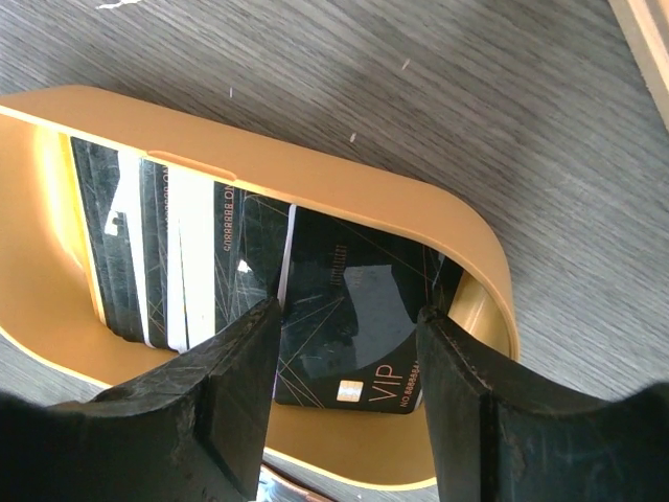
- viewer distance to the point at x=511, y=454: 2.3 inches.
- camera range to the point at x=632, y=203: 5.0 inches.
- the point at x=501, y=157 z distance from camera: 5.2 inches.
